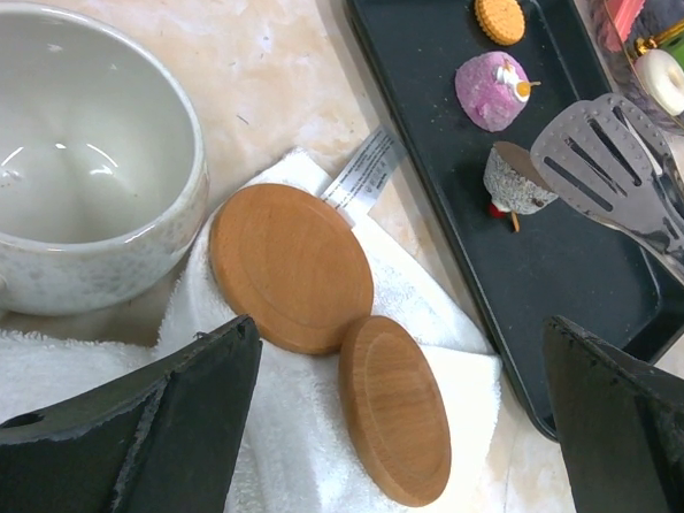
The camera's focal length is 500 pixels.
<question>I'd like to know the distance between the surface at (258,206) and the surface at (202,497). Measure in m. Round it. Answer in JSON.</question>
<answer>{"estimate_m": 0.15}</answer>
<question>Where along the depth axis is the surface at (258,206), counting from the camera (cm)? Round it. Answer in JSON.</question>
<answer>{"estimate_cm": 24}</answer>
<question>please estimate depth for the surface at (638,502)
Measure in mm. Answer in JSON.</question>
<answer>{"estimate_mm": 83}</answer>
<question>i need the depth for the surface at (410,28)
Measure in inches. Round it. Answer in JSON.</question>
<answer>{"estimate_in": 14}</answer>
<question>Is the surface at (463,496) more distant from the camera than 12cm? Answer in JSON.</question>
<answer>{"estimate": true}</answer>
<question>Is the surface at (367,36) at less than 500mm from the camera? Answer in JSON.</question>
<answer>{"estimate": true}</answer>
